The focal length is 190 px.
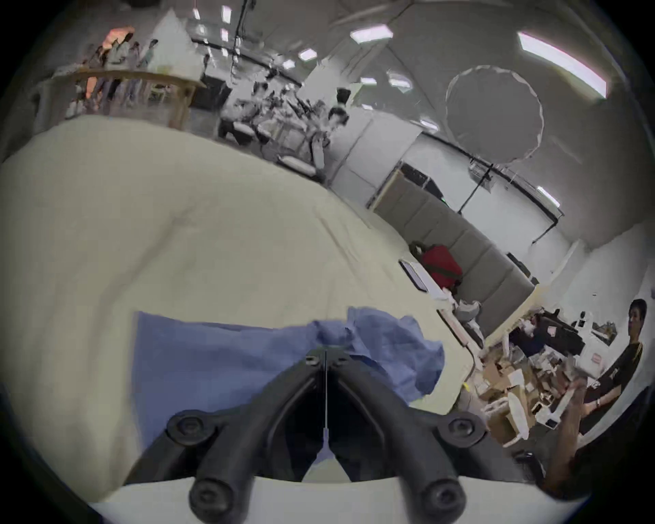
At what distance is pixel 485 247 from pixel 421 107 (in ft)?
29.090

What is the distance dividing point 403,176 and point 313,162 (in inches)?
63.57

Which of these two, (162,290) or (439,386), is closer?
(162,290)

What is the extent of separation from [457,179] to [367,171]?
15.708 feet

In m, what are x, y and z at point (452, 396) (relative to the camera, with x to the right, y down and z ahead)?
(0.257, 0.276, 0.281)

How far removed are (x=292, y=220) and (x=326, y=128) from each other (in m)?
2.196

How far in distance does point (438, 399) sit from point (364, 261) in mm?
393

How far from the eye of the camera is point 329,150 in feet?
11.567

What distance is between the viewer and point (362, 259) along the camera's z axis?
550mm

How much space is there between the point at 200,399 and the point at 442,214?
3.962ft

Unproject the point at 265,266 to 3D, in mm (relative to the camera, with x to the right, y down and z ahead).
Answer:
(-97, 7, 291)

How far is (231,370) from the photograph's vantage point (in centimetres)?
13.1

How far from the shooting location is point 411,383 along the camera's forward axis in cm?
20.2

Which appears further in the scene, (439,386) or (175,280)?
(439,386)

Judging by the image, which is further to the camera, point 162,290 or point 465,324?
point 465,324

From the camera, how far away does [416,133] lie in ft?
7.424

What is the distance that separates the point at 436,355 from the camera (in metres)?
0.219

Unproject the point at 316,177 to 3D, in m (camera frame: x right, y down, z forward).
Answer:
(-0.155, -1.127, 2.421)

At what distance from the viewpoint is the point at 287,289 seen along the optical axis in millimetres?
284

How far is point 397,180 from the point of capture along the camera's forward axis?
4.070 feet

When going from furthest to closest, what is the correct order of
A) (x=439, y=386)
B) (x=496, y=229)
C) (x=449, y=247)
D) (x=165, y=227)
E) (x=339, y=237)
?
(x=496, y=229), (x=449, y=247), (x=339, y=237), (x=439, y=386), (x=165, y=227)

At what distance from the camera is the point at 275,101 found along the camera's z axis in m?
2.822

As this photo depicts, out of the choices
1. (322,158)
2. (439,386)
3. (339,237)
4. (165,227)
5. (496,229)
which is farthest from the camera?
(496,229)
